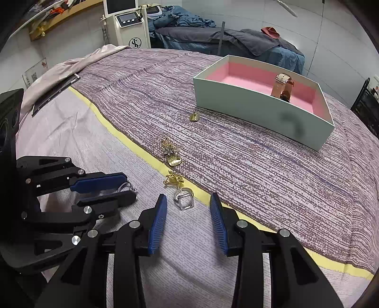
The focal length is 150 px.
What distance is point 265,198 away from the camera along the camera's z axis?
11.8 cm

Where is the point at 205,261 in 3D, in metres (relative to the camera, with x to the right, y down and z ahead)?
(0.012, 0.077, 0.090)

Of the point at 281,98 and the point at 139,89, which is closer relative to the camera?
the point at 281,98

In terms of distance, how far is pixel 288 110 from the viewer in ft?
0.434

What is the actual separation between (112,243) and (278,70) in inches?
13.15

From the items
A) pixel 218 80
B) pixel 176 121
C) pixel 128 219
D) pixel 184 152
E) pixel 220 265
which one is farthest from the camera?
pixel 218 80

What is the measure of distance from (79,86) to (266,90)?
48.7 centimetres

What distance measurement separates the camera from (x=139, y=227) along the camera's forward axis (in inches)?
2.84

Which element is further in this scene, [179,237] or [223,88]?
[223,88]

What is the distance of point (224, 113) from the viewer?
0.195m

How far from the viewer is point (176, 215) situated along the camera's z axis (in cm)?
11.7

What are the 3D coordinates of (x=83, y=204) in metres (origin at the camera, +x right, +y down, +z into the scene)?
(-0.084, 0.036, 0.089)

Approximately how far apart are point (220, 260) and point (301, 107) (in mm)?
272

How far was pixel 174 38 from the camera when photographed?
1.035 metres

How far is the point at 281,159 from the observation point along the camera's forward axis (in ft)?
0.461

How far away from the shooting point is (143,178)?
0.474ft

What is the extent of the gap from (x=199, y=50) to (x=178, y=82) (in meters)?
0.883
